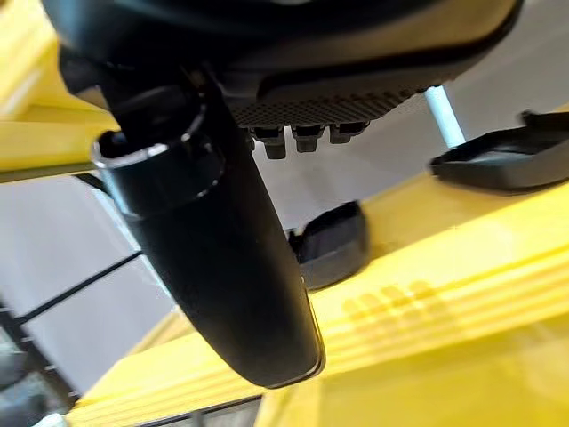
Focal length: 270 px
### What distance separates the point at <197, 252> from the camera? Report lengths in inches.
2.4 inches.

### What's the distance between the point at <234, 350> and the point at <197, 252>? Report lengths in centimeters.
That's roughly 3.6 centimeters.

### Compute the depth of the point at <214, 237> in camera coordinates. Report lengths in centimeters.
The camera is 6.1 centimeters from the point at <214, 237>.

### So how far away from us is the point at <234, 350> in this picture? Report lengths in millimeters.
Estimated at 79 millimeters.

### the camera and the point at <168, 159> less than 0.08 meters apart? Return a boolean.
true

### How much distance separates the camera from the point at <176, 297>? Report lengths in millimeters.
71 millimeters or so.

